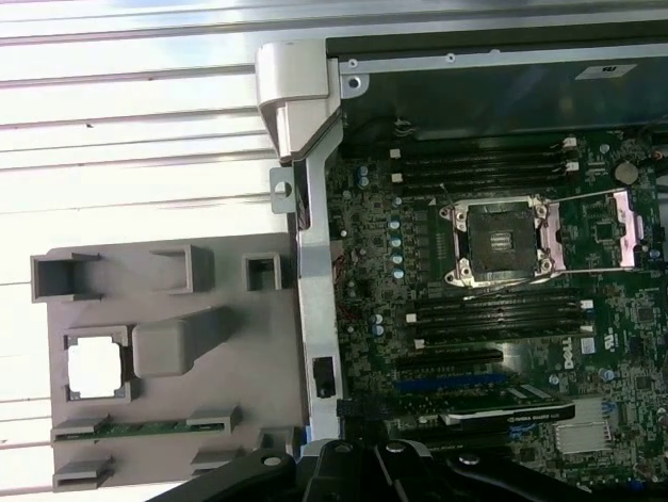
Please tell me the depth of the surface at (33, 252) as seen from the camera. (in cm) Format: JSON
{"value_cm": 37.2}
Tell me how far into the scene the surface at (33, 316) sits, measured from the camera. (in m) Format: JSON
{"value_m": 0.369}
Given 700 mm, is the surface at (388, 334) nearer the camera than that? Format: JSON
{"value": true}
